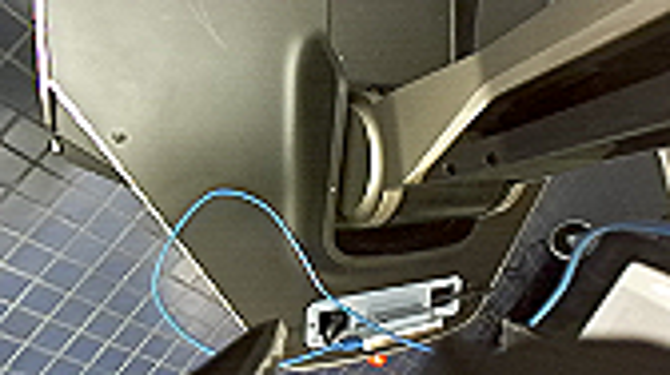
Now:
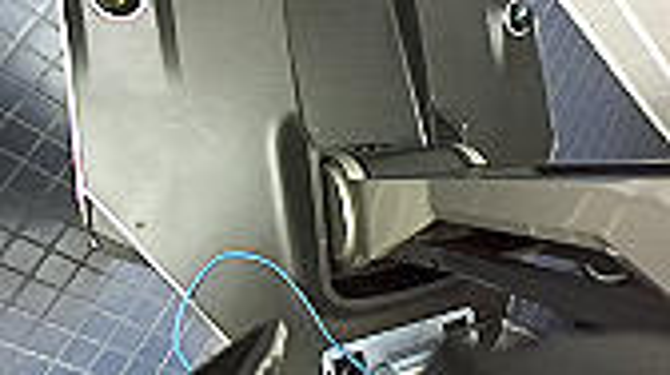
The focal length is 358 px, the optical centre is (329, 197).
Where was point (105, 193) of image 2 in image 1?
[76, 90]
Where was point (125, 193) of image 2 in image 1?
[103, 94]
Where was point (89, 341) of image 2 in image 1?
[43, 248]
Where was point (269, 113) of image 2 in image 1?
[293, 25]
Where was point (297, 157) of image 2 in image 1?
[320, 87]
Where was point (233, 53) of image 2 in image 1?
out of view
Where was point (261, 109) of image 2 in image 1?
[284, 18]
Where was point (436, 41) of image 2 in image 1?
out of view
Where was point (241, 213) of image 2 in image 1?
[243, 143]
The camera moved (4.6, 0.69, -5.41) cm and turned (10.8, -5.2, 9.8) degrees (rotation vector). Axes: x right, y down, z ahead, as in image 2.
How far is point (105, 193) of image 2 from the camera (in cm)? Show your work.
Same point in image 1: (76, 90)
Lens distortion: small
Corrected for the turn = (76, 90) rotated by (-10.8, 5.2, -9.8) degrees = (120, 202)
Disparity in x = 120 - 105 = 15 px
Pixels from centre = 120 - 329 = -209 px
Depth = (focal length * move right - pixels from centre * move ahead) / disparity = (358 * 4.6 - (-209) * (-5.41)) / 15 = (1646.8 - 1130.69) / 15 = 516.11 / 15 = 34.4 cm
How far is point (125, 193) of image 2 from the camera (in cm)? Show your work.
Same point in image 1: (103, 94)
Lens distortion: small
Corrected for the turn = (103, 94) rotated by (-10.8, 5.2, -9.8) degrees = (143, 201)
Disparity in x = 143 - 125 = 18 px
Pixels from centre = 143 - 329 = -186 px
Depth = (focal length * move right - pixels from centre * move ahead) / disparity = (358 * 4.6 - (-186) * (-5.41)) / 18 = (1646.8 - 1006.26) / 18 = 640.54 / 18 = 35.6 cm
